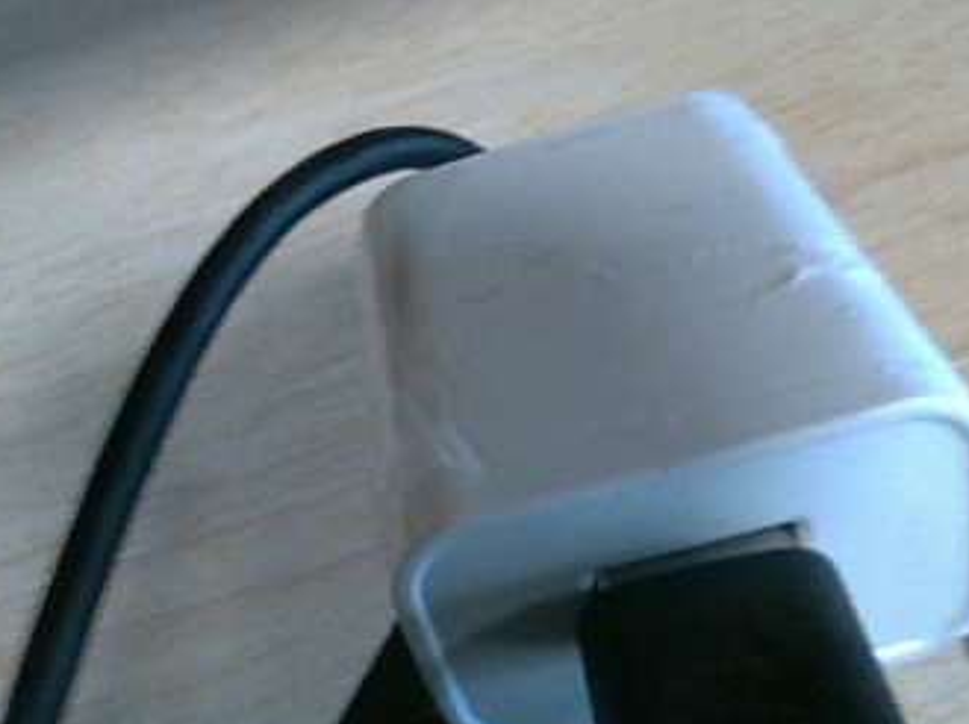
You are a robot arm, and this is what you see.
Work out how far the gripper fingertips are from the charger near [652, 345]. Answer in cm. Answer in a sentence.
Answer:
The charger near [652, 345] lies roughly 3.4 cm from the fingertips.
